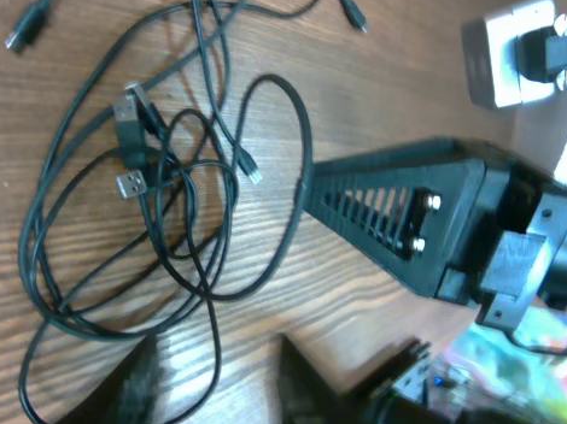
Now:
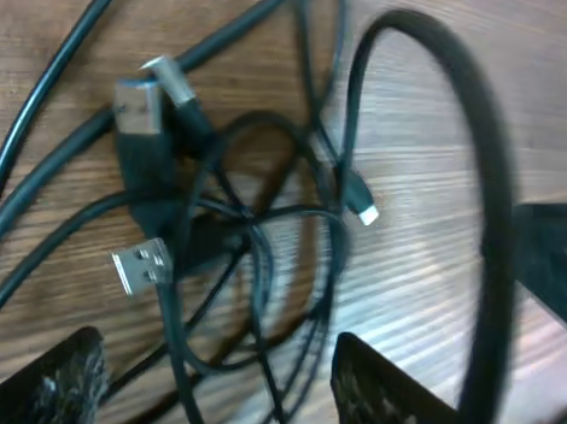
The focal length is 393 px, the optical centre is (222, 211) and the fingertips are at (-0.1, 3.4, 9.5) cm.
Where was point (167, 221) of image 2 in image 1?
[140, 166]
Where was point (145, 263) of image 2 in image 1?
[132, 182]
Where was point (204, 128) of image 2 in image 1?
[157, 119]
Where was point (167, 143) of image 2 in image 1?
[139, 126]
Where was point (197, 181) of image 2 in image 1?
[155, 144]
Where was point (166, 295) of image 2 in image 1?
[143, 199]
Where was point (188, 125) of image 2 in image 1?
[150, 117]
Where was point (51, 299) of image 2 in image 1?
[79, 206]
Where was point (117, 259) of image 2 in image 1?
[119, 180]
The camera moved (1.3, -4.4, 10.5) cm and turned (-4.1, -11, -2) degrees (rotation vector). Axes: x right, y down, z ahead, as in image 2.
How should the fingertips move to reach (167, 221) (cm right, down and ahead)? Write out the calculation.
In image 1: (140, 166)
Lens distortion: small
With the camera's turn undone = (140, 166) rotated by (4.1, 11, 2) degrees = (218, 137)
Shift in y = 137 - 221 = -84 px
Pixels from centre = 137 - 211 = -74 px
Depth = (focal length · move down - pixels from centre · move ahead) / shift = (393 · (-4.4) - (-74) · 10.5) / (-84) = (-1729.2 - (-777)) / (-84) = -952.2 / (-84) = 11.3 cm
Right of the camera = (x - centre x) · depth / focal length = (167 - 222) · 11.3 / 393 = -1.6 cm
Down from the camera = (y - centre y) · depth / focal length = (221 - 211) · 11.3 / 393 = 0.3 cm
Offset = (right, down, depth) - fingertips = (-1.6, 0.3, 11.3) - (-0.1, 3.4, 9.5) = (-1.5, -3.1, 1.8) cm
Between the fingers? no
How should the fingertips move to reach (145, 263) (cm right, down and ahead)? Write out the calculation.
In image 1: (132, 182)
Lens distortion: small
With the camera's turn undone = (132, 182) rotated by (4.1, 11, 2) degrees = (210, 153)
Shift in y = 153 - 263 = -110 px
Pixels from centre = 153 - 211 = -58 px
Depth = (focal length · move down - pixels from centre · move ahead) / shift = (393 · (-4.4) - (-58) · 10.5) / (-110) = (-1729.2 - (-609)) / (-110) = -1120.2 / (-110) = 10.2 cm
Right of the camera = (x - centre x) · depth / focal length = (145 - 222) · 10.2 / 393 = -2.0 cm
Down from the camera = (y - centre y) · depth / focal length = (263 - 211) · 10.2 / 393 = 1.3 cm
Offset = (right, down, depth) - fingertips = (-2.0, 1.3, 10.2) - (-0.1, 3.4, 9.5) = (-1.9, -2.1, 0.7) cm
Between the fingers? maybe
